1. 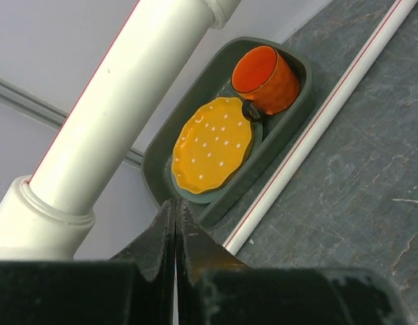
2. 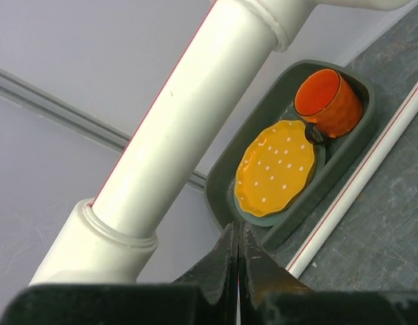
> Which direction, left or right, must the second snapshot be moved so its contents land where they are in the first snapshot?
left
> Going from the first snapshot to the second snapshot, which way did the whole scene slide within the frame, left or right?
right
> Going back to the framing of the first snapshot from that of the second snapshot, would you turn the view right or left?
right
